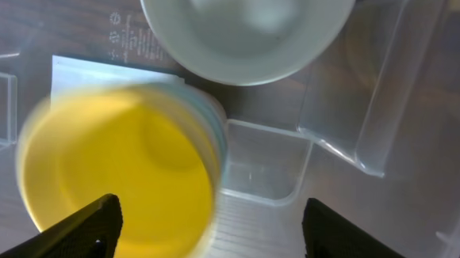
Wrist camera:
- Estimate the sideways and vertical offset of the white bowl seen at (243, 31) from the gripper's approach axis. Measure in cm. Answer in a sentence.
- Aligning the claw with the white bowl seen at (243, 31) in the gripper's own frame takes 2.5 cm right and 5.5 cm up.
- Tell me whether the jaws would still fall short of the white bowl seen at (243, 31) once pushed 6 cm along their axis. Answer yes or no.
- Yes.
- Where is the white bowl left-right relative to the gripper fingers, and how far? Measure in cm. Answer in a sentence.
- To be in line with the white bowl, the fingertips should slide 2.5 cm right.
